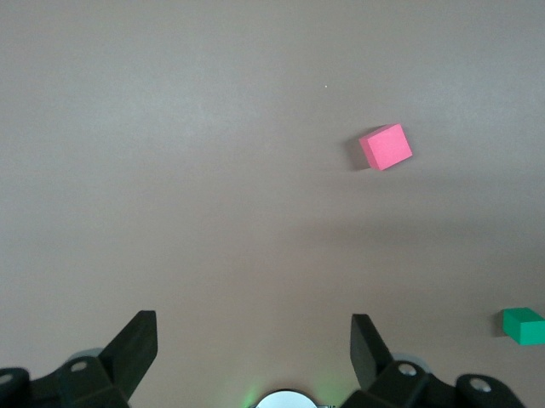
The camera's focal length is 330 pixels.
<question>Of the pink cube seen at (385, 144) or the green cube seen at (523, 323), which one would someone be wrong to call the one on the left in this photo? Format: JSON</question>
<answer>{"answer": "the green cube"}</answer>
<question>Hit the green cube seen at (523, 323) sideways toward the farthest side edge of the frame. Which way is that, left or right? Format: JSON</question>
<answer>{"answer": "left"}</answer>
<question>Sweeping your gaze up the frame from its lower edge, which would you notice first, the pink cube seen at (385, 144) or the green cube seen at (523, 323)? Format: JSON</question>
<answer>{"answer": "the green cube"}</answer>
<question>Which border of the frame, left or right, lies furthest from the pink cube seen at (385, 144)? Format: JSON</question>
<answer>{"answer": "left"}</answer>
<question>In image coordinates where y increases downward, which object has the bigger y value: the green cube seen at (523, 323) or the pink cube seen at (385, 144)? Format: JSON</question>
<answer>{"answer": "the green cube"}</answer>
